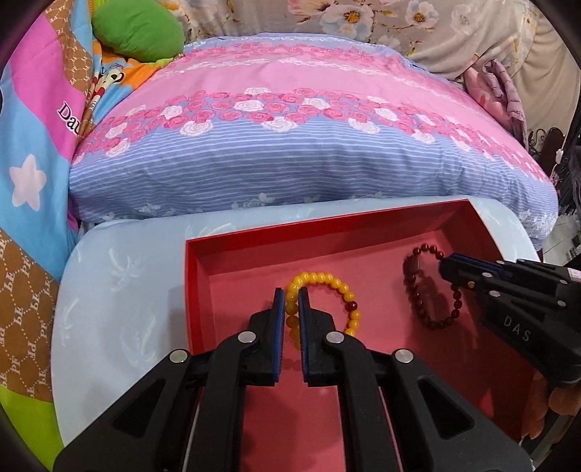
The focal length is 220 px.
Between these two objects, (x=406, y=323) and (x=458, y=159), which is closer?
(x=406, y=323)

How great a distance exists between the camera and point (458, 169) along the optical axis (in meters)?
0.24

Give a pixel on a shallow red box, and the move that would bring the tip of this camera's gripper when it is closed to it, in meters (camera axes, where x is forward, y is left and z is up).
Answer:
(254,238), offset (0.006, 0.022, 0.033)

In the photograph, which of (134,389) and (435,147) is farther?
(435,147)

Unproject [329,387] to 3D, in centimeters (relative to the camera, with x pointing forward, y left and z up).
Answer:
(12.3, -2.6, -10.2)

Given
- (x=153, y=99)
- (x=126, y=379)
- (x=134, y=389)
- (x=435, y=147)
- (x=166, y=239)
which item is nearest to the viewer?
(x=134, y=389)

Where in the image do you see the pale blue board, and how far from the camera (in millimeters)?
(120, 297), 144 millimeters

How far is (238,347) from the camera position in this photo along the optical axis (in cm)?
6.8

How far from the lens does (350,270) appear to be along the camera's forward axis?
17.2cm

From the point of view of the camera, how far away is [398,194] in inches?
10.13

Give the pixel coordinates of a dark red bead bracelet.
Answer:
[417, 301]

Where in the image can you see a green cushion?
(138, 31)

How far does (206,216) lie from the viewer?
0.647ft

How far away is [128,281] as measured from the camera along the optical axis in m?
0.15

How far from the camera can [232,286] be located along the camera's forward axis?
6.23 inches

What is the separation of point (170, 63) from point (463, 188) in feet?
2.41

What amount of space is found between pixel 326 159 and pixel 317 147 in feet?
0.05

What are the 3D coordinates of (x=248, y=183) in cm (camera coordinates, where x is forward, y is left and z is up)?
(22.3, 4.3, 5.4)

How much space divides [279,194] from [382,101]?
0.26m

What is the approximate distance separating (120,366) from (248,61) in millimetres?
564

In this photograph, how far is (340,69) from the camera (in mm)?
399

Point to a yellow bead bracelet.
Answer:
(339, 285)
